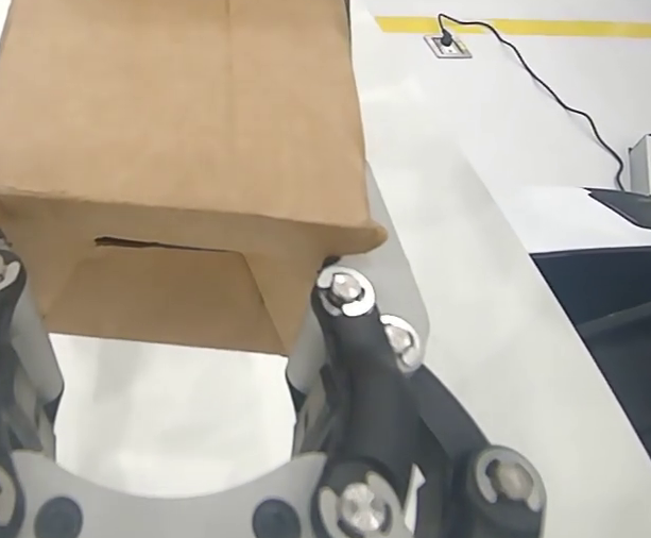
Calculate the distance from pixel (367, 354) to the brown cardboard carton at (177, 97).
5.8 cm
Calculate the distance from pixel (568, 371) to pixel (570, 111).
151.5 cm
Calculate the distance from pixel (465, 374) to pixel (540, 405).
4.3 cm
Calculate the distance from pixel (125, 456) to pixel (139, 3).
22.3 cm
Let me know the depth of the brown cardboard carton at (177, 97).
9.5 cm
